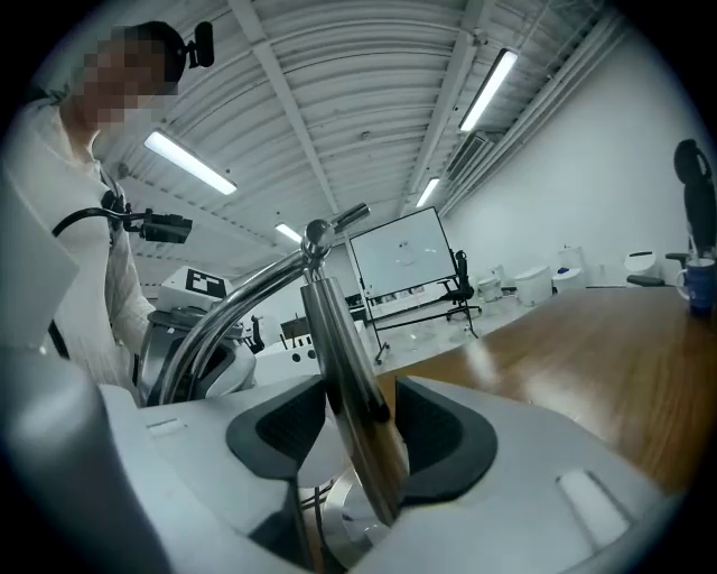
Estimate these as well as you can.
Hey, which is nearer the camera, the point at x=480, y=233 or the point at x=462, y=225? It looks like the point at x=480, y=233 is nearer.
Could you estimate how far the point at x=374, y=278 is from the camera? About 2.1 m.
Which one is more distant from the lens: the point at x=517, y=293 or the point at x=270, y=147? The point at x=517, y=293, it's more distant.
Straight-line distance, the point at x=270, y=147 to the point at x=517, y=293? roughly 4.5 m
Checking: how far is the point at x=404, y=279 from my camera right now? 2.0 m or so.
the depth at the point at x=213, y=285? It's roughly 0.2 m from the lens.
